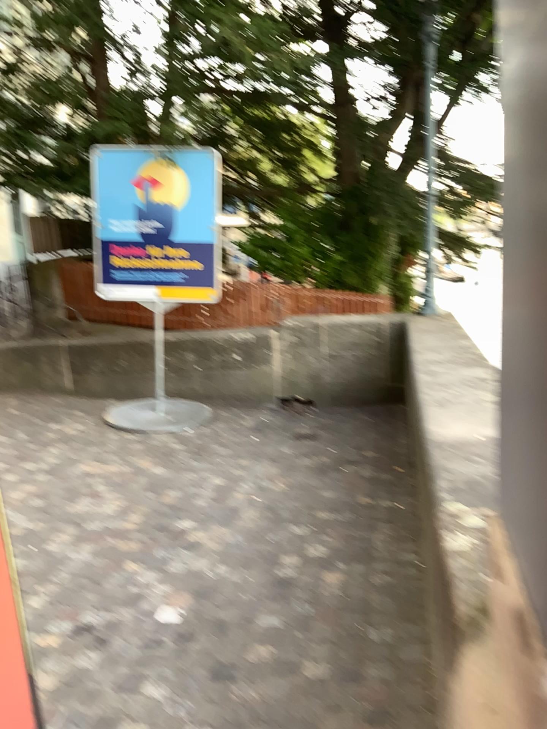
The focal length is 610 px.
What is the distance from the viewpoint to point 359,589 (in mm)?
2547

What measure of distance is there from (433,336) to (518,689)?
3.63 m

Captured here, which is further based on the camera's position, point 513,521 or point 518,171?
point 513,521

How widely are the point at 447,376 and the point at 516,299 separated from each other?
2419mm

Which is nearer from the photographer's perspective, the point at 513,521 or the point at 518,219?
the point at 518,219

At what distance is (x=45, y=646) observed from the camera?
2277 mm

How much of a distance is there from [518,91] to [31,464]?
13.8ft

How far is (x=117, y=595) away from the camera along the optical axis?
261cm

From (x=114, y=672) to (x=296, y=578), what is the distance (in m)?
0.87

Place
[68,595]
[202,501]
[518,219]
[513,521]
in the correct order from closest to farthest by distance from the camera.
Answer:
1. [518,219]
2. [513,521]
3. [68,595]
4. [202,501]

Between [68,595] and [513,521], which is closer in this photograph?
[513,521]

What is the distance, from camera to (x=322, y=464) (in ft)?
13.6

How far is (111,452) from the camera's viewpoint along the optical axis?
4.57m

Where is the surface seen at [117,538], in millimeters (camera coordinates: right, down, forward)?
(-812, 905, 3145)

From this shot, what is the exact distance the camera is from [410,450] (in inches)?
172

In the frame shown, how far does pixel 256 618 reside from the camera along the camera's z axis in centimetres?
241

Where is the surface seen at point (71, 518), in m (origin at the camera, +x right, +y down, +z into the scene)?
(-1.13, 0.87, 3.40)

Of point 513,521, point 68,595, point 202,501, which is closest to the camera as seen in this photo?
point 513,521

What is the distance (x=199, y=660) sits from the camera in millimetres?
2166

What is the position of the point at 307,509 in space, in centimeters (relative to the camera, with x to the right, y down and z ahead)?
(18, 82, 340)

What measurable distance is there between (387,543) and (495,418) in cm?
87

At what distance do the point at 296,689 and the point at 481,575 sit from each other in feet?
3.48

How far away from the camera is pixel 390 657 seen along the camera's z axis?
211 cm
